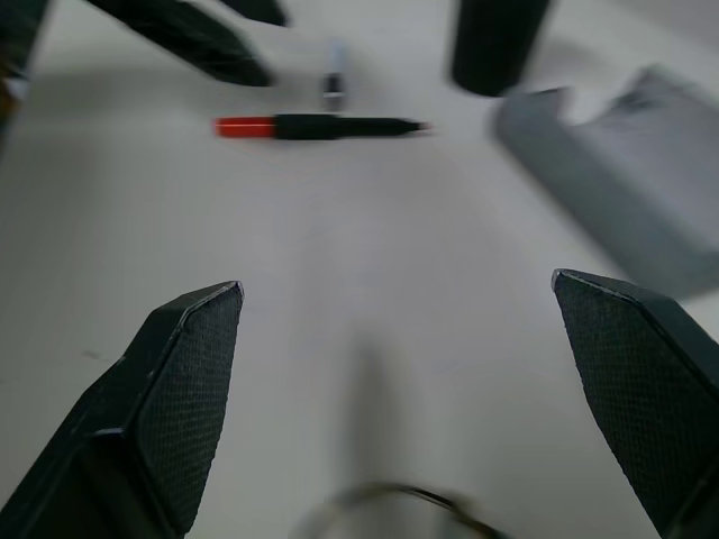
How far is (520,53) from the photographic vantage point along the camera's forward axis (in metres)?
0.313

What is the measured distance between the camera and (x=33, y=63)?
0.346 metres

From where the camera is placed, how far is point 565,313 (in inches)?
3.79

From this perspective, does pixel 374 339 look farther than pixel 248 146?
No

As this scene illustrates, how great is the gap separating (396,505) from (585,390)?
0.083 metres

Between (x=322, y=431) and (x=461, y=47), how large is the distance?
0.273m

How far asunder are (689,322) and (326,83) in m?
0.300

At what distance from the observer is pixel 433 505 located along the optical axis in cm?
14.2

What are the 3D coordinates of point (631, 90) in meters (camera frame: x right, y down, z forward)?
(0.189, -0.121, 0.298)

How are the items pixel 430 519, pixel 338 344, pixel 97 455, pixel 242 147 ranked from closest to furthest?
1. pixel 97 455
2. pixel 430 519
3. pixel 338 344
4. pixel 242 147

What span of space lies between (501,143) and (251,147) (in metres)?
0.155

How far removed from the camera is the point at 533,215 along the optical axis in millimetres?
247

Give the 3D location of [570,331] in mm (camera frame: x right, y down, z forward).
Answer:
(46, 14, 94)

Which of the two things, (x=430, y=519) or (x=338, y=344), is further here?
(x=338, y=344)

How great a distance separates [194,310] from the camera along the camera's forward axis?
0.076m

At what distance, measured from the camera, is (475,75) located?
31.7cm

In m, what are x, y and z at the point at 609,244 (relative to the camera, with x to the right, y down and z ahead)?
(0.124, -0.012, 0.213)

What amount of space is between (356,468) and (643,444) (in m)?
0.102

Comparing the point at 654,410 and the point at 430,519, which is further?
the point at 430,519

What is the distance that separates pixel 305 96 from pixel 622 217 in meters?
0.222

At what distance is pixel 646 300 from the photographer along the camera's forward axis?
0.073 meters

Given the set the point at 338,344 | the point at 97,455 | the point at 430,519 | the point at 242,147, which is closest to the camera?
the point at 97,455

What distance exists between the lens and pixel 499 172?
0.274 metres
